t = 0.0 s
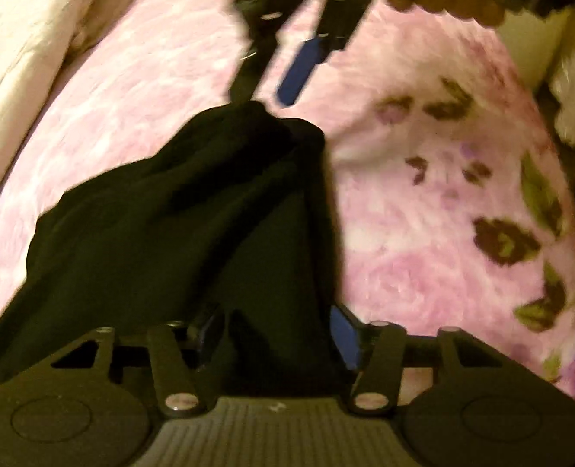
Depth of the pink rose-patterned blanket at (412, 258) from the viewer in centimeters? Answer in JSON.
{"estimate_cm": 22.1}
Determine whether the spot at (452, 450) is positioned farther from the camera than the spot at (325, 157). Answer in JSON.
{"estimate": false}
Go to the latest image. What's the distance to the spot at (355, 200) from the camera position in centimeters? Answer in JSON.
{"estimate_cm": 25.0}
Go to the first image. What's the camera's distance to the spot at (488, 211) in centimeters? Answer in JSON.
{"estimate_cm": 22.1}
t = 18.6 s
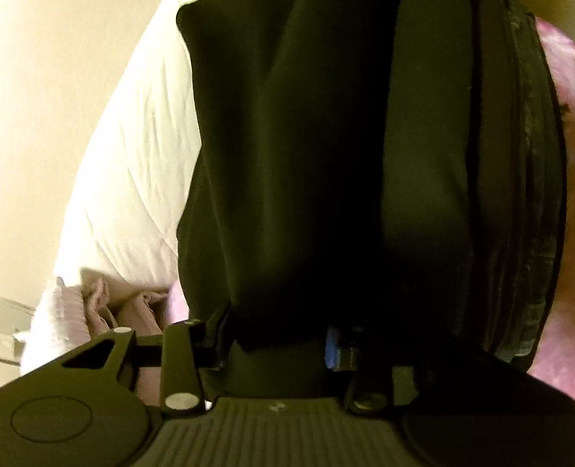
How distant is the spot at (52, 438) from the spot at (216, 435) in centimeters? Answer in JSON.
{"estimate_cm": 3.3}
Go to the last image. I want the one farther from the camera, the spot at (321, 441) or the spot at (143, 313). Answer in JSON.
{"estimate": "spot at (143, 313)"}
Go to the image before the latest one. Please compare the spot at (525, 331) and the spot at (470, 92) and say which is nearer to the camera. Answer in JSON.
{"estimate": "spot at (525, 331)"}
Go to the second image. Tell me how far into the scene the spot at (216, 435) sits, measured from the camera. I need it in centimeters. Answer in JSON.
{"estimate_cm": 4.9}
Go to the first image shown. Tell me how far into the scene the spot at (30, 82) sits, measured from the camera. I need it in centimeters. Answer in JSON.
{"estimate_cm": 44.4}
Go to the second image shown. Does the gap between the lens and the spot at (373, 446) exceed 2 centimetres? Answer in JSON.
{"estimate": true}
